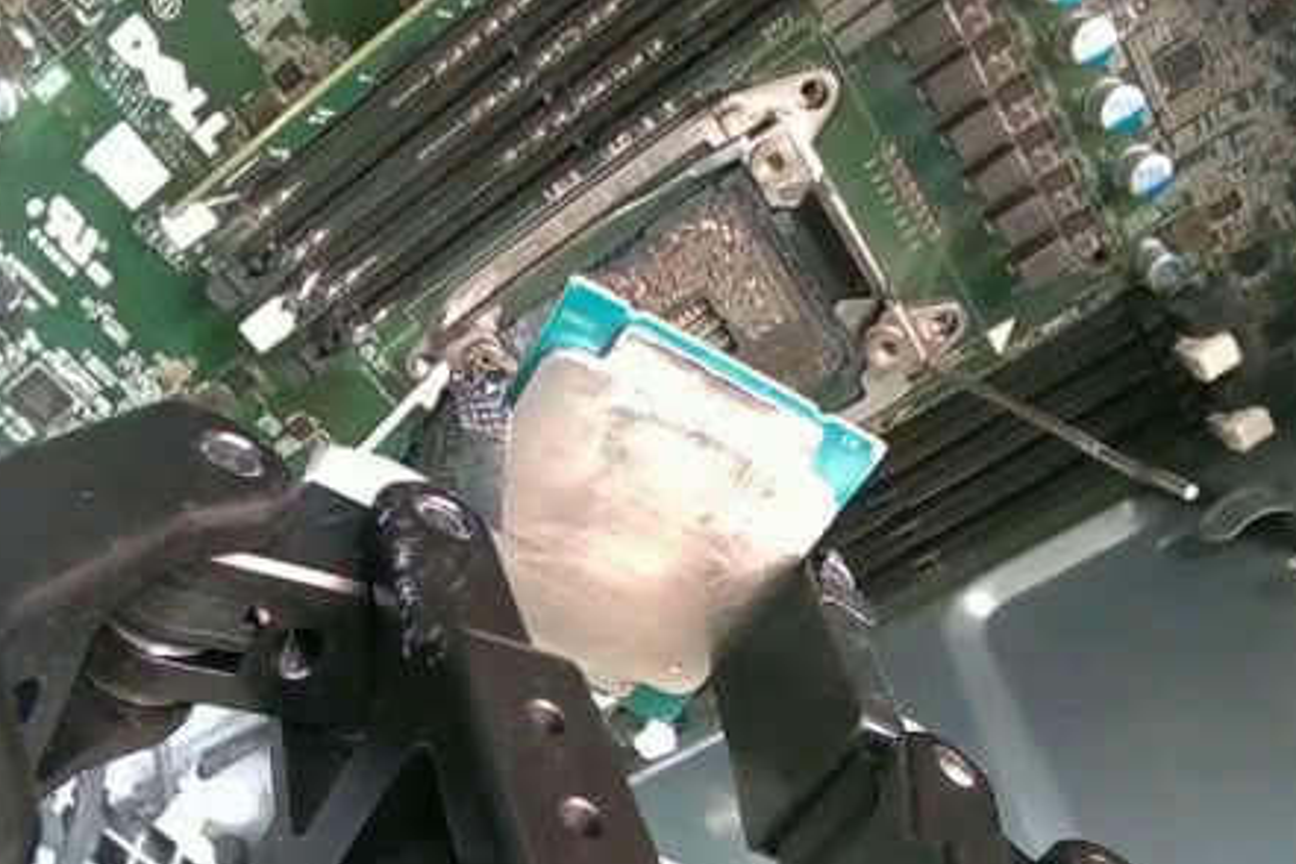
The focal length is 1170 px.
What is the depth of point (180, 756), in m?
0.336
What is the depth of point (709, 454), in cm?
14.0
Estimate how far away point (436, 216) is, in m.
0.230
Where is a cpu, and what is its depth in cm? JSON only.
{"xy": [662, 506], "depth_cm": 14.4}
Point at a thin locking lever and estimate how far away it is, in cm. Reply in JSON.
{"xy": [1065, 427], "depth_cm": 25.5}
